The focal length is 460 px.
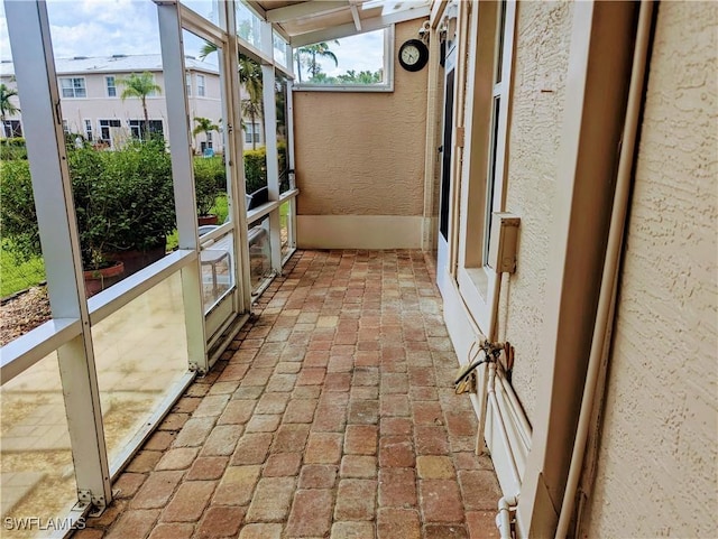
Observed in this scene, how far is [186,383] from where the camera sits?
2561 millimetres

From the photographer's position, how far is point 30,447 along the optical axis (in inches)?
66.4

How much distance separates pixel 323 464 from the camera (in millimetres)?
1934

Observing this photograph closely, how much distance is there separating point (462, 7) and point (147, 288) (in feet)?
7.94

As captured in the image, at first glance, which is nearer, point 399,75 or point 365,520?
point 365,520

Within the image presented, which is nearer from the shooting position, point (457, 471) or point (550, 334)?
point (550, 334)

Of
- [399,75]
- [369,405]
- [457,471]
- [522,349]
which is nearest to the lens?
[522,349]

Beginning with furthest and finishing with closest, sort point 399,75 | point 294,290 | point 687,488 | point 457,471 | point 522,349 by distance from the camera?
point 399,75
point 294,290
point 457,471
point 522,349
point 687,488

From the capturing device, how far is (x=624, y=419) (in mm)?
967

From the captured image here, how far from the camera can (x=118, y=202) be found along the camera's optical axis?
2.07 meters

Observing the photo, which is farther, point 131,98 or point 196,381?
point 196,381

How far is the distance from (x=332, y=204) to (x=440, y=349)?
3.32 meters

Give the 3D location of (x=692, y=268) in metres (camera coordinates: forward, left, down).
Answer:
(0.75, -0.54, 0.00)

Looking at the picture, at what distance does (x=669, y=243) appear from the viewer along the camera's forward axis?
2.68 ft

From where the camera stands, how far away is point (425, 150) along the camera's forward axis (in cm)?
574

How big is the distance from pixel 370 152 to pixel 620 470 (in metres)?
5.18

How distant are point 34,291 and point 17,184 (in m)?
0.36

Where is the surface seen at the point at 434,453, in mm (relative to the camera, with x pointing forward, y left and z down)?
(2008, -328, 796)

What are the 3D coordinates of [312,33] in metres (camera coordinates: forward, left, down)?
(5.43, 0.54, -2.77)

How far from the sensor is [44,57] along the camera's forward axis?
1369 mm

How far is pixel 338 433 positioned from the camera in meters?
2.15

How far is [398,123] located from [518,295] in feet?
14.7

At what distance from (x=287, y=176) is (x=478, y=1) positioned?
141 inches
